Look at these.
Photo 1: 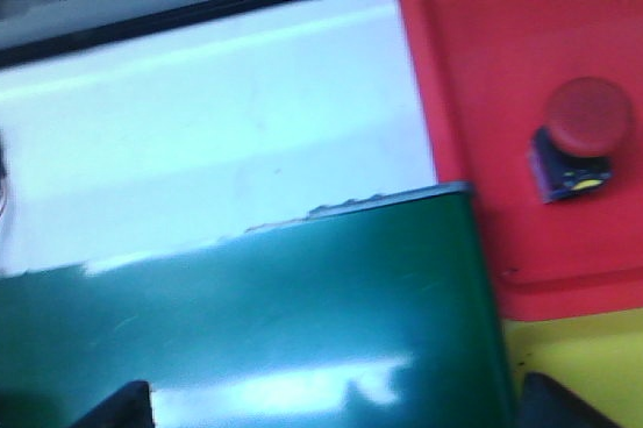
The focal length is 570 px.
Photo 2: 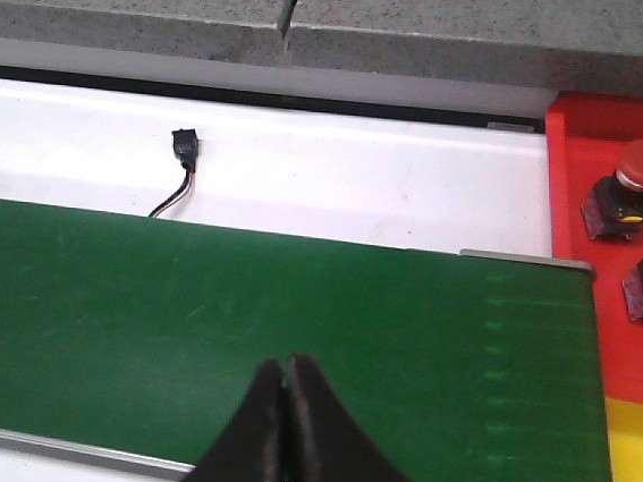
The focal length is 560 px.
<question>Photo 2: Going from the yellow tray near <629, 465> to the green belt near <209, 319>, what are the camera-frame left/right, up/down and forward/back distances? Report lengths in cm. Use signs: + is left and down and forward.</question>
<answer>[25.2, -8.8, -0.5]</answer>
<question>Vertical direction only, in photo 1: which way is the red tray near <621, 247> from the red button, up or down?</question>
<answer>down</answer>
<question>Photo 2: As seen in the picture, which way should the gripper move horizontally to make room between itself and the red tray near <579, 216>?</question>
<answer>left</answer>
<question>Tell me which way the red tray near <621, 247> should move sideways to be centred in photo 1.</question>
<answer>left</answer>
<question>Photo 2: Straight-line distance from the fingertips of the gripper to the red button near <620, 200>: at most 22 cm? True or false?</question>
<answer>false</answer>
